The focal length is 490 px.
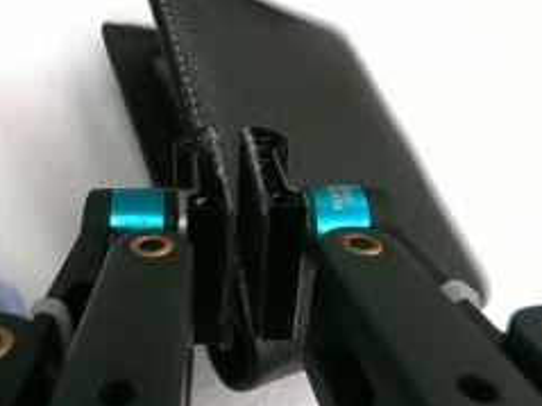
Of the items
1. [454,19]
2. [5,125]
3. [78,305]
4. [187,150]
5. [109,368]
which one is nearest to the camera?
[109,368]

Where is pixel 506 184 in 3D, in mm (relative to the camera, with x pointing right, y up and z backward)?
(92, 7, -213)

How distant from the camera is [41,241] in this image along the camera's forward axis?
0.409ft

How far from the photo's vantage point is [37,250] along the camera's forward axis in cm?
12.3

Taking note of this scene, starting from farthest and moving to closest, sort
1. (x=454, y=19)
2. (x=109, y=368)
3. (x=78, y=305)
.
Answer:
(x=454, y=19) → (x=78, y=305) → (x=109, y=368)

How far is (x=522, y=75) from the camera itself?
0.26 m

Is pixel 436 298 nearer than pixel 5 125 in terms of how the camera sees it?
Yes

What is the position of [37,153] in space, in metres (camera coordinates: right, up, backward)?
(-0.068, 0.015, -0.135)

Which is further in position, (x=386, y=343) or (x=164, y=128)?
(x=164, y=128)

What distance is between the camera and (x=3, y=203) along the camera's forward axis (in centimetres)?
12.5

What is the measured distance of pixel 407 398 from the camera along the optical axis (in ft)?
0.18

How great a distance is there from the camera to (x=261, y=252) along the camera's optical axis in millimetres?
90

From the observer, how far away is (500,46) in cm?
26.5

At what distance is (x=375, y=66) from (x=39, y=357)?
0.626ft

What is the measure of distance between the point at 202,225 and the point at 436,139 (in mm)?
147

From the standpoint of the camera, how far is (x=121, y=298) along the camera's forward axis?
63 mm

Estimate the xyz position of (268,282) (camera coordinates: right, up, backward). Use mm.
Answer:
(-1, -14, -91)

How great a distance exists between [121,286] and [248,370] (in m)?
0.04

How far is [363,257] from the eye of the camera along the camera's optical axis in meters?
0.08

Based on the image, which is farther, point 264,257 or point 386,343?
point 264,257

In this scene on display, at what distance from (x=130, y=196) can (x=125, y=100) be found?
2.88 inches

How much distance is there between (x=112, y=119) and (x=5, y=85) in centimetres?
3.4

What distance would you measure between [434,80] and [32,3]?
168mm
